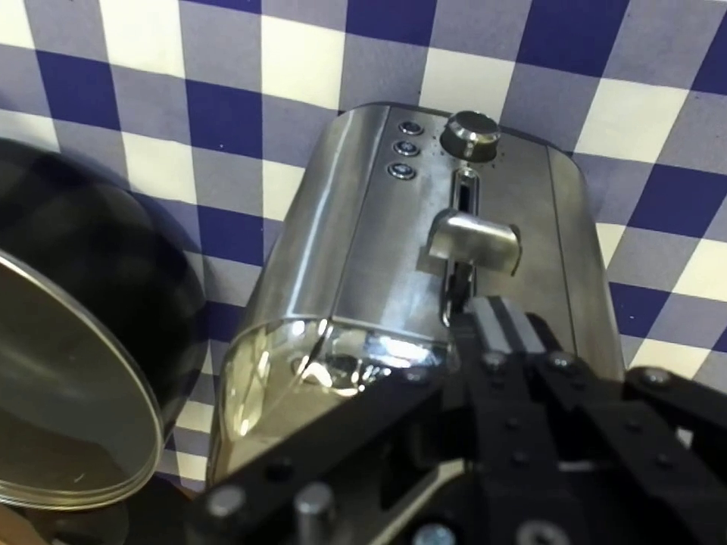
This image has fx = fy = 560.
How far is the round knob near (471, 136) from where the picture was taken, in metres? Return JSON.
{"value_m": 0.241}
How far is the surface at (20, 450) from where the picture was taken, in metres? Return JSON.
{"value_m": 0.414}
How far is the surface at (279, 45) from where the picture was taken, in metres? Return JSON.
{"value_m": 0.300}
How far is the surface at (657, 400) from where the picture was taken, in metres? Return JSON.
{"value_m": 0.113}
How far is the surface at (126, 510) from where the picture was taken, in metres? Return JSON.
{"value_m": 0.445}
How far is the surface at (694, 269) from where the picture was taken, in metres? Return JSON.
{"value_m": 0.332}
